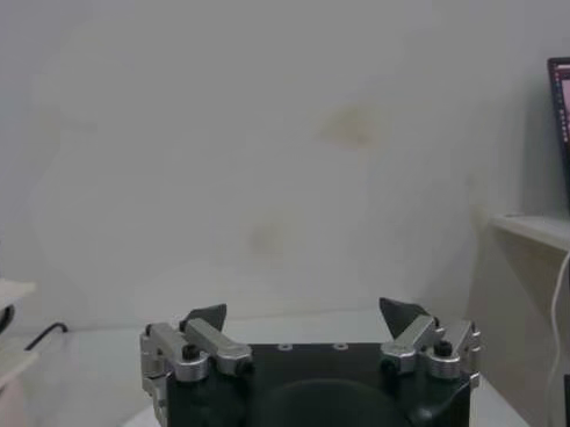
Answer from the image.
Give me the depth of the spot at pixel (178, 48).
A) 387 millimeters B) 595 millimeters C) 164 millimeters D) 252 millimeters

B

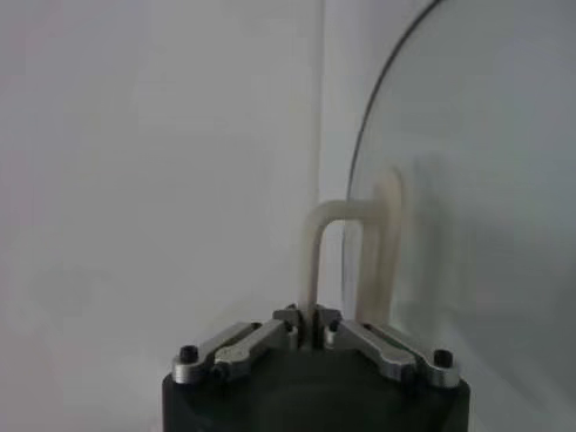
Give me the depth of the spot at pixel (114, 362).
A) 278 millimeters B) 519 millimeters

B

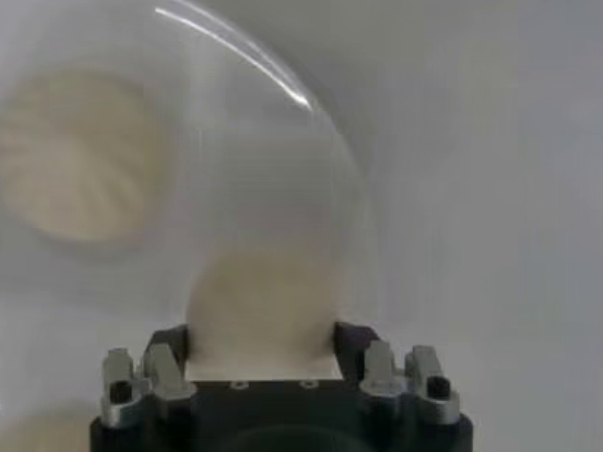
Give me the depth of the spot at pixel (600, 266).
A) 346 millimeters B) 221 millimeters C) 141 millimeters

A

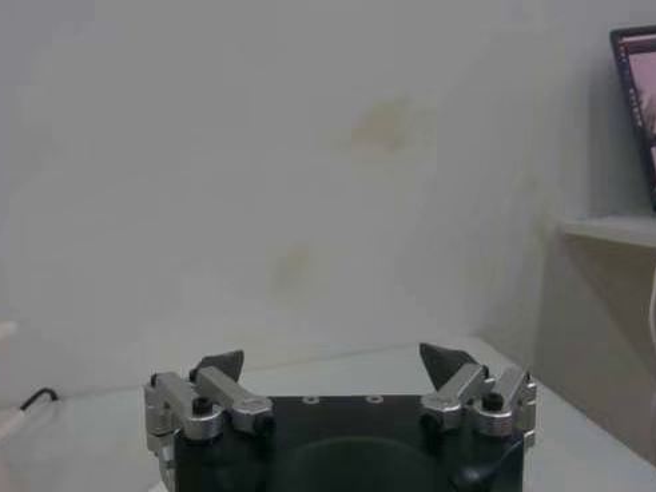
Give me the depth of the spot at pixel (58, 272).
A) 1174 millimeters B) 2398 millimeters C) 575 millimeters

C

